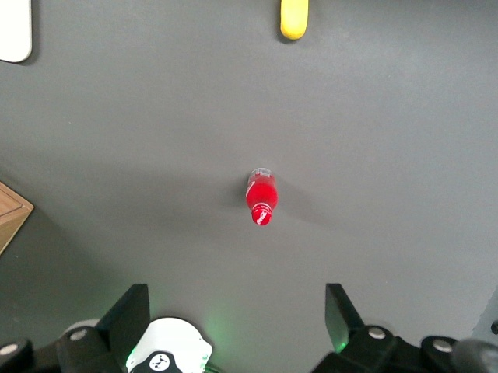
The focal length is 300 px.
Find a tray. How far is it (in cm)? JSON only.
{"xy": [15, 32], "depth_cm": 50.7}
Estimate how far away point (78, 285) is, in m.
0.655
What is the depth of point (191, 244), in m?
0.625
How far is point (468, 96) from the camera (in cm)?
53.6
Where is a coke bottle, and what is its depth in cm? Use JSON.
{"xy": [261, 198], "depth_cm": 44.1}
